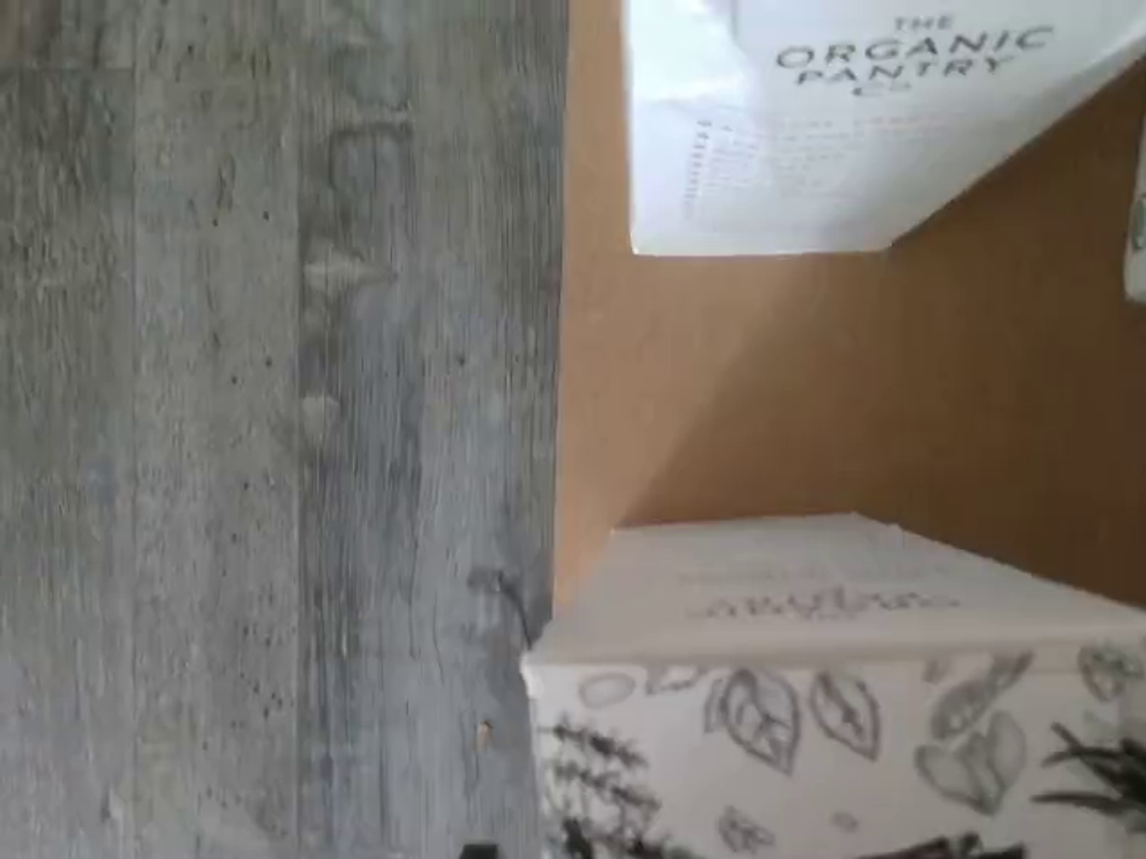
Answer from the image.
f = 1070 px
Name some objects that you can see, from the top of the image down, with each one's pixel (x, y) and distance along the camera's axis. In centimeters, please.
- white paper packet: [756, 126], 15.4 cm
- brown cardboard box: [976, 382], 28.5 cm
- white leaf-print box: [838, 686], 10.1 cm

